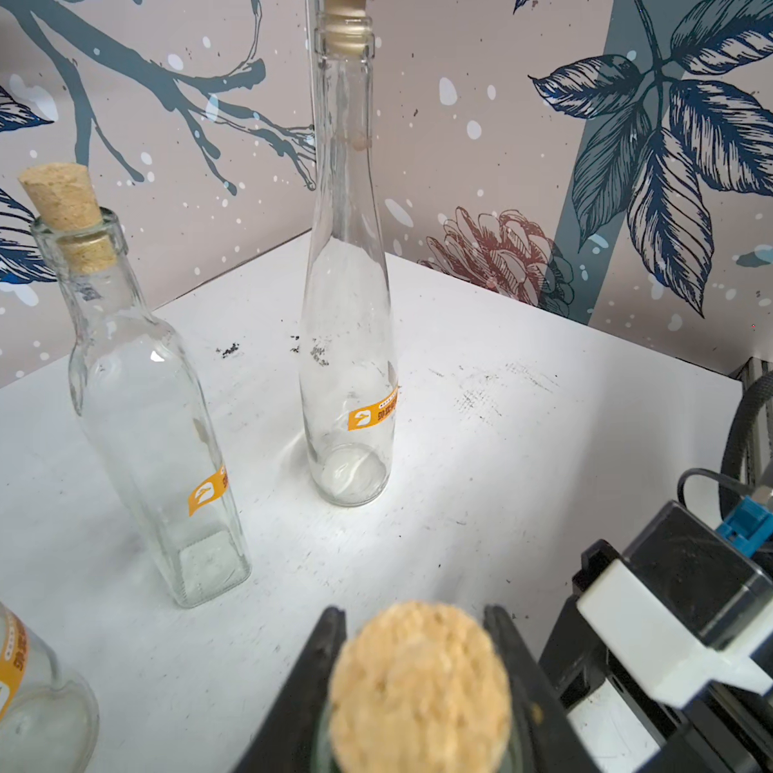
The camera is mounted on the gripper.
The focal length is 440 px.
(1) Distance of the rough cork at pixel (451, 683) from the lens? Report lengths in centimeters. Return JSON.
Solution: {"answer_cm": 6.7}
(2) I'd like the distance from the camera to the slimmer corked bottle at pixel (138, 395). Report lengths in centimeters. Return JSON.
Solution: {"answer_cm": 20.4}
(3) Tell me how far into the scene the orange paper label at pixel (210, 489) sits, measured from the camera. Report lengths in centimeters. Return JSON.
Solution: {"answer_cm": 25.6}
